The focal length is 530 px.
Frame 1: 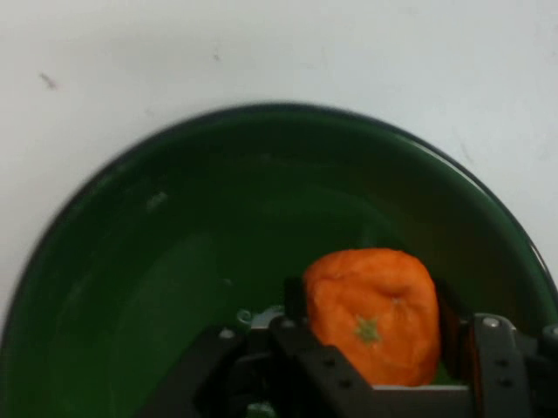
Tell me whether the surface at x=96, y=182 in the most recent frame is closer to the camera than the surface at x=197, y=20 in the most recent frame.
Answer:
yes
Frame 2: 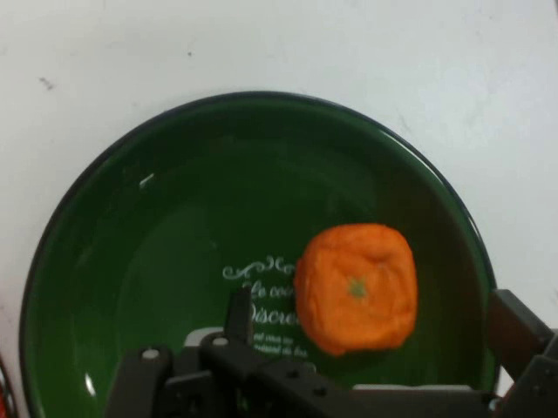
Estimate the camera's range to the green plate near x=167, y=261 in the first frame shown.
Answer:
Approximately 9.5 inches.
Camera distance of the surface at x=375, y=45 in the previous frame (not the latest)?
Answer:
It's roughly 10.1 inches from the lens.
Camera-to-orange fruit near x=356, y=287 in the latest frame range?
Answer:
9.3 inches or so.
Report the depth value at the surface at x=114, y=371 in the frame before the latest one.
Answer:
It's 9.2 inches away.
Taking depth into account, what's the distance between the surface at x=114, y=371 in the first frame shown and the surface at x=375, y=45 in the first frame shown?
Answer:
It comes to 7.6 inches.
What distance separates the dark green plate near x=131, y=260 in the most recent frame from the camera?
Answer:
The camera is 11.1 inches from the dark green plate near x=131, y=260 in the most recent frame.
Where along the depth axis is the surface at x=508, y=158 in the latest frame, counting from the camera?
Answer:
It's roughly 11.1 inches from the lens.
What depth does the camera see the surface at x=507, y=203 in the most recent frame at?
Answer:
About 10.9 inches.
